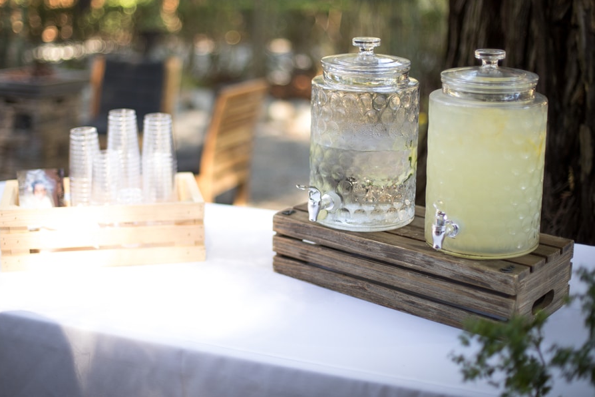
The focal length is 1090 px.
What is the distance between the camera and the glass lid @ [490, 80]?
Its depth is about 5.7 feet.
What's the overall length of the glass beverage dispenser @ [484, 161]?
Maybe 1.1 feet.
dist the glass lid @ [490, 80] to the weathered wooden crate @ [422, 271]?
approx 1.1 feet
